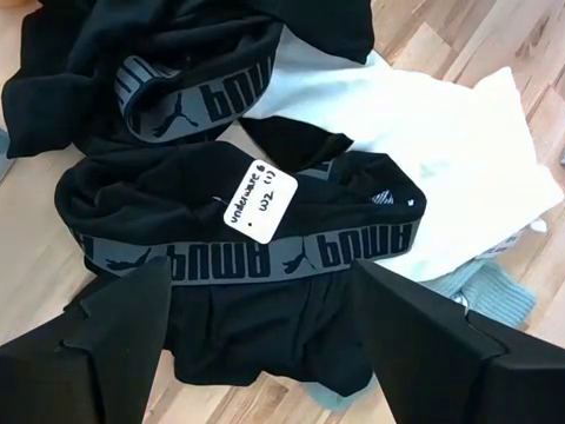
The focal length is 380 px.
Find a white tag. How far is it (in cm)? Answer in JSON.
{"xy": [259, 200], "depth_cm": 26.1}
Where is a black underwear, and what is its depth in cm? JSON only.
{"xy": [236, 252], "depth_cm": 26.0}
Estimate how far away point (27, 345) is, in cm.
6.0
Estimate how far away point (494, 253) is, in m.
0.33
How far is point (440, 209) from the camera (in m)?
0.32
